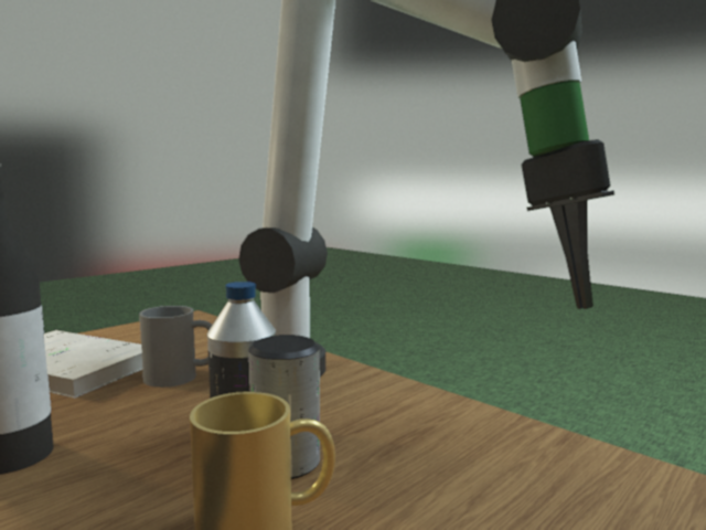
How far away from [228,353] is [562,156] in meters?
0.403

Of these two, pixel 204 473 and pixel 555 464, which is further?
pixel 555 464

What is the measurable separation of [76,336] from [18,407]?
375mm

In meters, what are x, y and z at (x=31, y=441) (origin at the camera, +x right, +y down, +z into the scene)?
(-0.309, 0.169, 0.524)

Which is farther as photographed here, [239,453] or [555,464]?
[555,464]

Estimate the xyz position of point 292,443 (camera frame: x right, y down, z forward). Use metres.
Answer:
(-0.055, 0.162, 0.496)

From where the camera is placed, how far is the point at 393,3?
25.06 inches

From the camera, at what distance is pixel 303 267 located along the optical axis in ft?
2.360

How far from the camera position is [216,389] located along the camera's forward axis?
555 millimetres

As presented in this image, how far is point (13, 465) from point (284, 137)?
45.5 cm

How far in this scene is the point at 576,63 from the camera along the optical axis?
0.575 m

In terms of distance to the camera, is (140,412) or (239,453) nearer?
(239,453)

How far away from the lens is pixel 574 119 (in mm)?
570

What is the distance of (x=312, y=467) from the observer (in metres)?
0.513

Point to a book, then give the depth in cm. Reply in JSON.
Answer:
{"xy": [87, 362], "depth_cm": 74.3}

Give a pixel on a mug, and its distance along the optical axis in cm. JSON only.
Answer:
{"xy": [169, 346], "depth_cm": 71.6}

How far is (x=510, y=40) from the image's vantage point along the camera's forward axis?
22.32 inches

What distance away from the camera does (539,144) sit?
58.3 cm

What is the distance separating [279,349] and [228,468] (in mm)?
136
